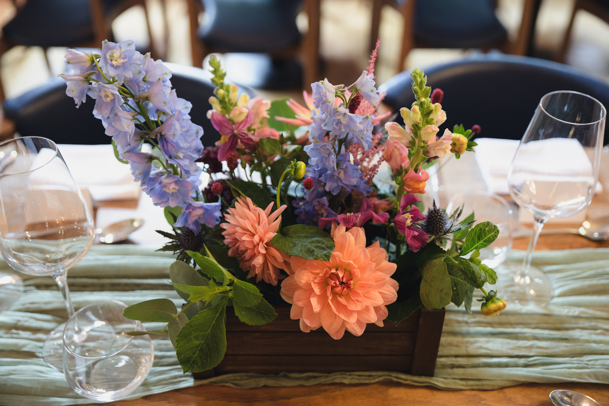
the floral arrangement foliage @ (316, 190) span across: 44.8 cm
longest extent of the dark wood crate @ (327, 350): 26.0 cm
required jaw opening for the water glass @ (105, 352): 9.5 cm
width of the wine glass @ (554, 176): 9.6 cm
